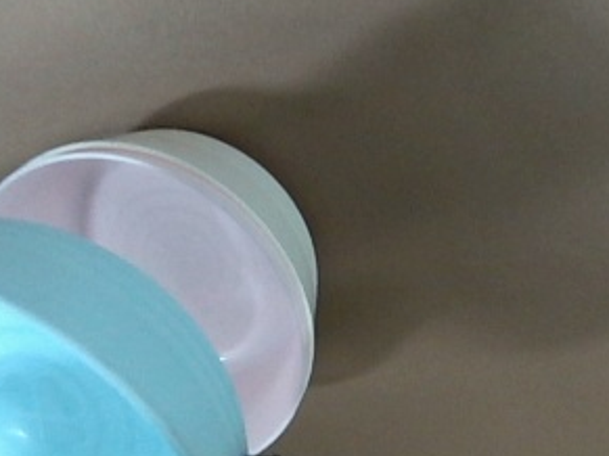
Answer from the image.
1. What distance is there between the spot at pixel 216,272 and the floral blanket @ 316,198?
can't see any floral blanket
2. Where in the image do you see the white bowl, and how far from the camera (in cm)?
256,203, 24.8cm
